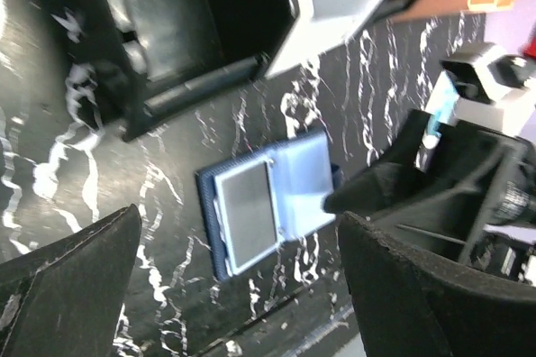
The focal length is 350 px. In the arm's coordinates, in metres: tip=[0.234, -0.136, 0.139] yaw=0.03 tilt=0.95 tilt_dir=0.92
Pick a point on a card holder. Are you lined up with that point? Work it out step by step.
Card holder: pixel (262, 196)
Going straight down, the gripper lands at: (119, 169)
Error right in the picture: about 0.126 m
Error up in the picture: about -0.039 m
Picture right, in the arm's axes = (cos(yaw), sin(yaw)) = (cos(0.03), sin(0.03)) = (1.000, 0.030)
Picture up, in the arm's axes = (-sin(yaw), cos(yaw)) = (-0.030, 1.000)
Move = error right * picture right + error up * picture up = 0.126 * (1.000, 0.030) + (-0.039) * (-0.030, 1.000) = (0.127, -0.035) m
Target = tip + move = (0.234, -0.136) + (0.127, -0.035) = (0.361, -0.171) m
Length of the move = sqrt(0.127^2 + (-0.035)^2) = 0.132 m
Lined up (within 0.02 m)? 0.132 >= 0.02, so no
